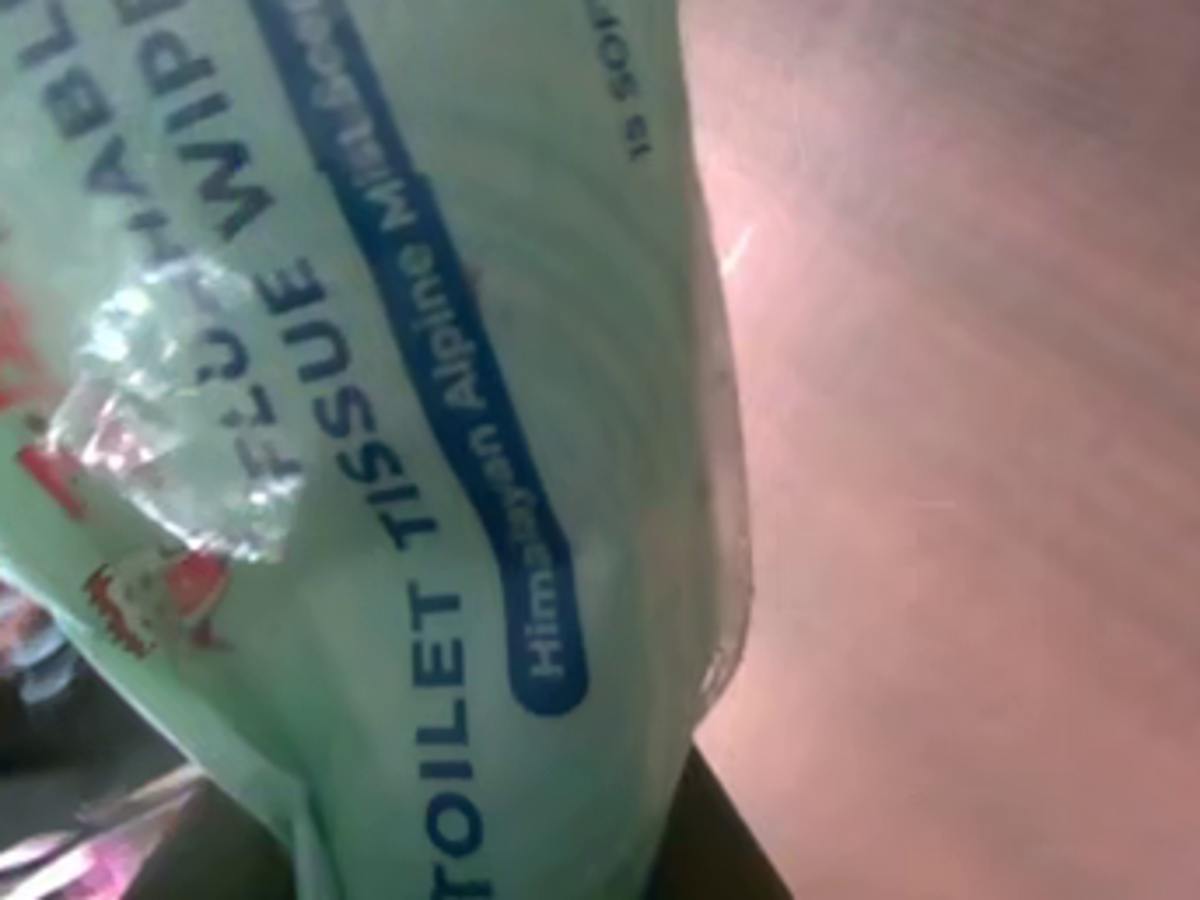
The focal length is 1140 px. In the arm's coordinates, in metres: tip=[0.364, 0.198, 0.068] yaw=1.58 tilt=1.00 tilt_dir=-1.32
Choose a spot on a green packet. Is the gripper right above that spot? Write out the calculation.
Green packet: at (96, 50)
Spot straight below the gripper: (1026, 434)
Gap right in the image ≈ -0.024 m
Gap up in the image ≈ 0.056 m
Image right, in the arm's axes = (cos(yaw), sin(yaw)) = (cos(1.58), sin(1.58)) = (-0.009, 1.000)
Image up, in the arm's axes = (-sin(yaw), cos(yaw)) = (-1.000, -0.009)
Move = gap right × image right + gap up × image up = -0.024 × (-0.009, 1.000) + 0.056 × (-1.000, -0.009) = (-0.056, -0.025) m
Target = tip + move = (0.364, 0.198) + (-0.056, -0.025) = (0.308, 0.173) m
Length of the move = √((-0.056)² + (-0.025)²) = 0.061 m
Lined up (within 0.02 m)? 0.061 ≥ 0.02, so no
